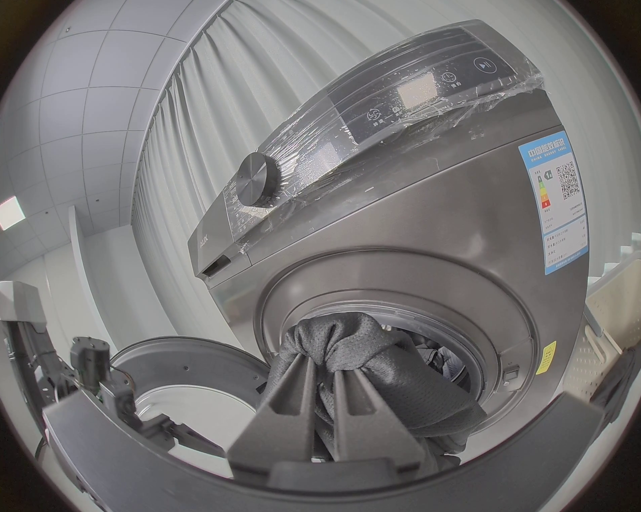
Is the point at (298, 348) at less than 10 centimetres from the camera? Reply YES or NO.
Answer:
YES
What is the distance between the point at (291, 267) and the point at (312, 314), measured point to point?
Answer:
6.8 centimetres
Estimate the distance between the camera and the point at (292, 146).
Answer:
15.7 centimetres
From the point at (379, 276), how far is the point at (243, 254)?
Answer:
18.8 centimetres
Is the point at (312, 314) more in the foreground than the point at (476, 237)? Reply YES or NO.
Answer:
NO
Ranking the point at (243, 254) and the point at (379, 276) by distance from the camera, which comes out farther?
Answer:
the point at (243, 254)
How far off is the point at (291, 267) from whoever took this picture?
Answer:
21.3 centimetres
Q: distance between the point at (298, 348) and the point at (476, 237)?
Answer:
15.2 centimetres
